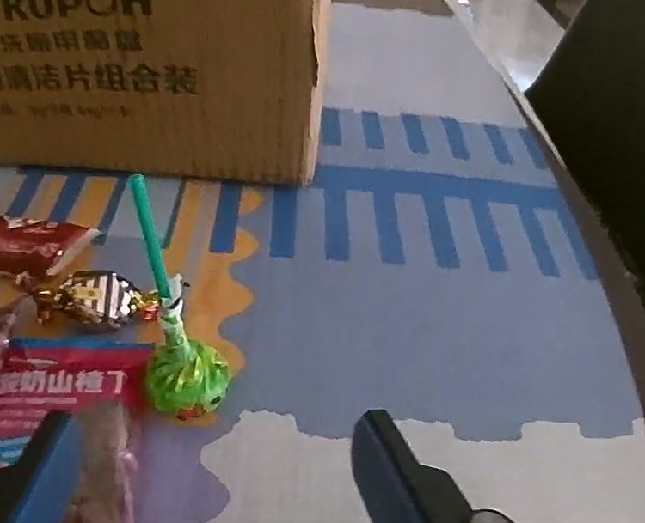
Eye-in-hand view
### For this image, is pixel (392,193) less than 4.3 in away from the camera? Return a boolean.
False

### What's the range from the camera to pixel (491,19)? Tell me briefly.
Estimated at 100.9 in.

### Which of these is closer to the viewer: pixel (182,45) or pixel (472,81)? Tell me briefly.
Pretty sure it's pixel (182,45).

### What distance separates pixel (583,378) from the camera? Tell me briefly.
It's roughly 7.3 in from the lens.

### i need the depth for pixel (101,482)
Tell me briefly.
Pixel (101,482) sits about 5.0 in away.

